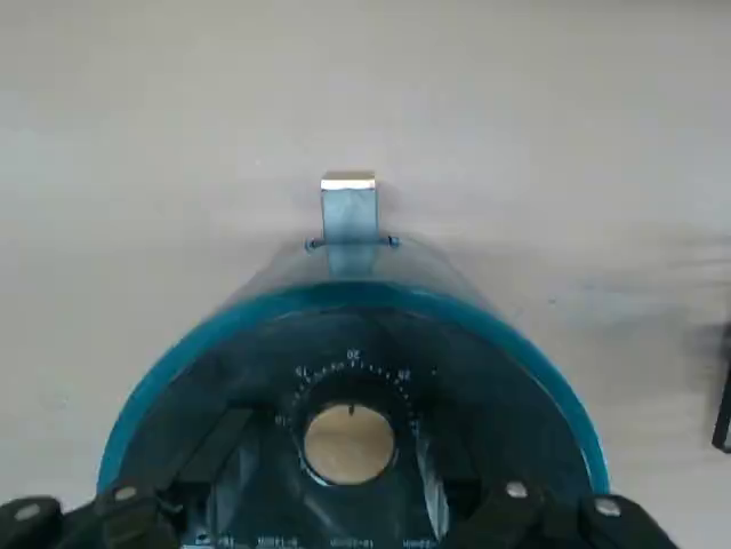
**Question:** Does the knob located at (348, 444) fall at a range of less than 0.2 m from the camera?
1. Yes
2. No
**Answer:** 1

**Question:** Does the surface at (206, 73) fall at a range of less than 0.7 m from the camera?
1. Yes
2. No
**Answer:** 1

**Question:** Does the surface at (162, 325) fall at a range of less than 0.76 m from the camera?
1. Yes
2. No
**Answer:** 1

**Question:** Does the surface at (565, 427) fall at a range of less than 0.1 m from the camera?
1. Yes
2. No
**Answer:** 2

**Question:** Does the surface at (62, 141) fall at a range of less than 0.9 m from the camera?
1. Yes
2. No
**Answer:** 1

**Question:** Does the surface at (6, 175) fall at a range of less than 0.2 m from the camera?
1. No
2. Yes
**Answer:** 1

